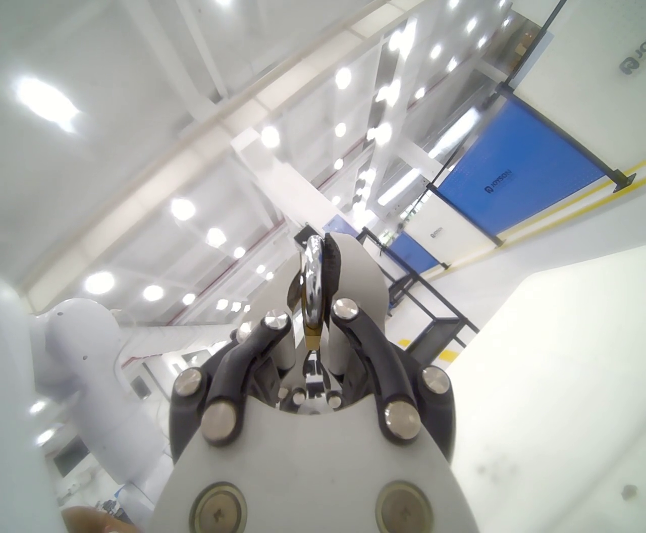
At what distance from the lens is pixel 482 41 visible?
3.849 meters

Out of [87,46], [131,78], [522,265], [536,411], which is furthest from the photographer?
[522,265]

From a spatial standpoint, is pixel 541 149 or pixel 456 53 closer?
pixel 541 149

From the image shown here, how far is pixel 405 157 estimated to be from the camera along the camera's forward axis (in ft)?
15.255

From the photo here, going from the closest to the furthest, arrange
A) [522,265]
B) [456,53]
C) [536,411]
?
[536,411], [522,265], [456,53]

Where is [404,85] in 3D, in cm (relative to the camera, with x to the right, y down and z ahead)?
(126.5, -247.7, 345.2)

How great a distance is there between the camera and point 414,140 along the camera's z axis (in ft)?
15.963

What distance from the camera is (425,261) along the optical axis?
14.045ft

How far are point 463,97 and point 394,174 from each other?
1967 mm

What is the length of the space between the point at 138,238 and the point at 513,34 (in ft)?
21.333

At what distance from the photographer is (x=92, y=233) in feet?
7.172

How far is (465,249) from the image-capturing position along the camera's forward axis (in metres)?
3.332

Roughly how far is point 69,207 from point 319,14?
301.2 cm

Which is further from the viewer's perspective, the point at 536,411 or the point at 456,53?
the point at 456,53

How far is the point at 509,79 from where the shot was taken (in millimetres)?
1667

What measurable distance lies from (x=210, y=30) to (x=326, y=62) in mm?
1132

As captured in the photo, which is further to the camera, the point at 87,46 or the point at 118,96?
the point at 118,96

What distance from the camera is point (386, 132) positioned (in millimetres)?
4105

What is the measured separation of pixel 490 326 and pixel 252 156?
2442 mm

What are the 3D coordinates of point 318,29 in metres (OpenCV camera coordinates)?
(0.011, -2.368, 2.438)

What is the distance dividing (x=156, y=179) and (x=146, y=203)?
247 millimetres

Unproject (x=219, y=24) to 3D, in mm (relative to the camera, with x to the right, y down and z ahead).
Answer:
(-800, -1875, 1871)

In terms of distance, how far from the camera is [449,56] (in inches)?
143.26
